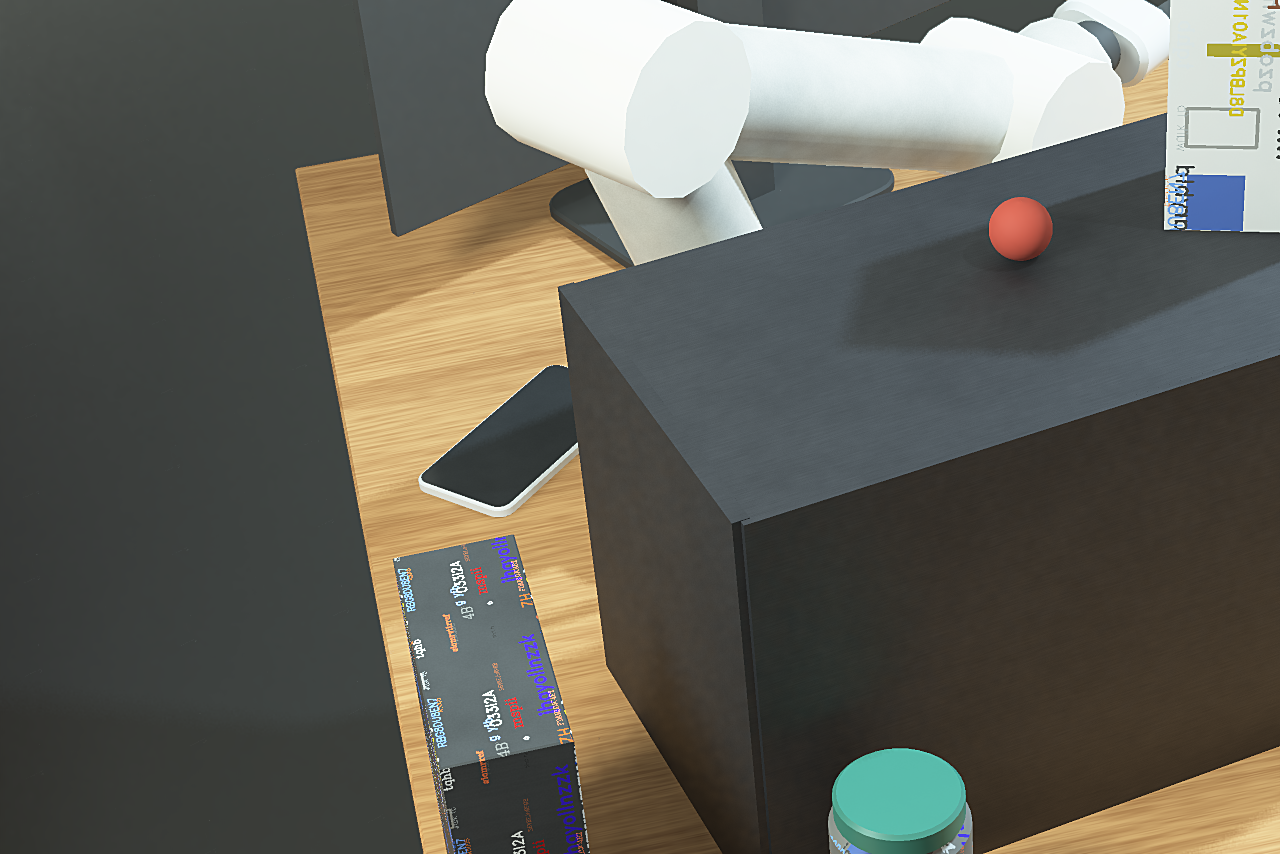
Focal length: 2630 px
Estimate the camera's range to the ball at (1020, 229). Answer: It's about 135 cm away.
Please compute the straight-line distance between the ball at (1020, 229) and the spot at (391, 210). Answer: Around 57 cm.
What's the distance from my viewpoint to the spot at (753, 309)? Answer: The spot at (753, 309) sits about 135 cm away.
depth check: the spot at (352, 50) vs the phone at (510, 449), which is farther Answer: The spot at (352, 50), it's more distant.
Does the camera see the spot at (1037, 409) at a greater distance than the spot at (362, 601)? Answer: no
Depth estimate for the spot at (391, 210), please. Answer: I'd estimate 178 cm.
